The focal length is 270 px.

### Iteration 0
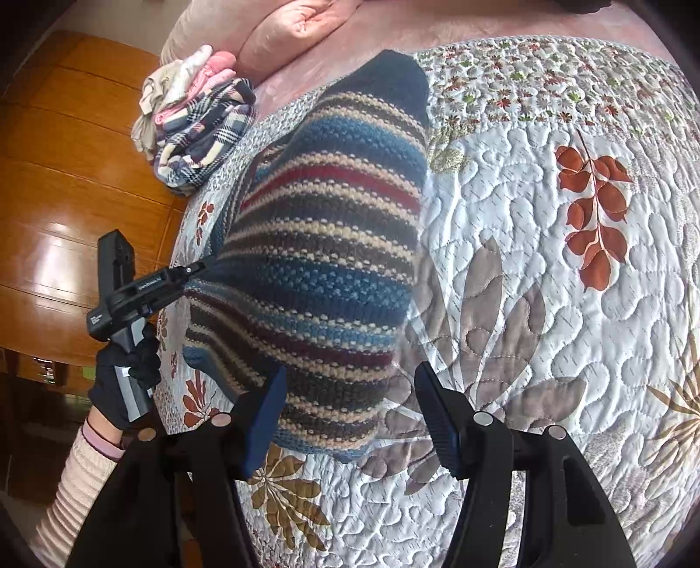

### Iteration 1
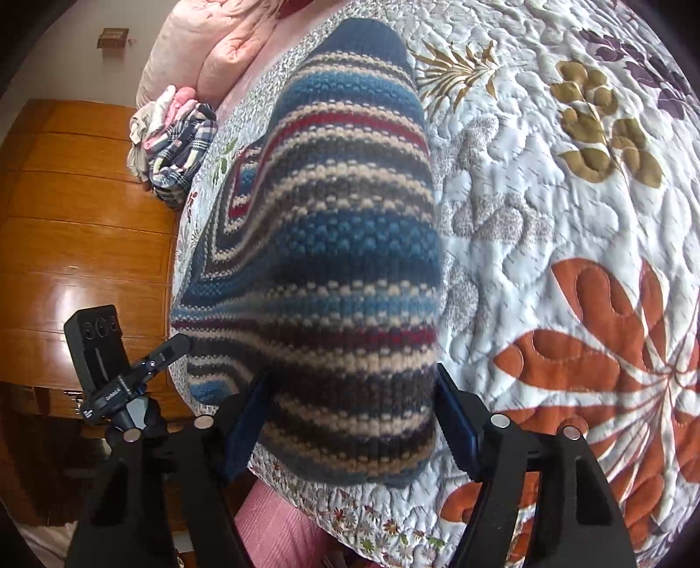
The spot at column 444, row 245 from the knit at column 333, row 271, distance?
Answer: 73 mm
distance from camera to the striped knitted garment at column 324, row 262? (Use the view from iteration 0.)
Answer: 137 mm
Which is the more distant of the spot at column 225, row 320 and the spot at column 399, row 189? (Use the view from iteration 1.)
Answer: the spot at column 225, row 320
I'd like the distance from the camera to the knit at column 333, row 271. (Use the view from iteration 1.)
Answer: 93 mm
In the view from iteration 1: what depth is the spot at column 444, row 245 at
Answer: 136 mm
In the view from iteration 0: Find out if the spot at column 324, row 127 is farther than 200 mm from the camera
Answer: no
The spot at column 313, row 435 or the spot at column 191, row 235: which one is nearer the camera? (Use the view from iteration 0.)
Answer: the spot at column 313, row 435
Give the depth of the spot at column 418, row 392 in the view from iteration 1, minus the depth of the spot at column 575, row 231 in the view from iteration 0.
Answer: -23 mm
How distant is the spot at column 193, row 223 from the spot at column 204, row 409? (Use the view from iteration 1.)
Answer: 464 mm
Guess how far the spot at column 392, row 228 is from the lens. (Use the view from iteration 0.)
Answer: 146 mm
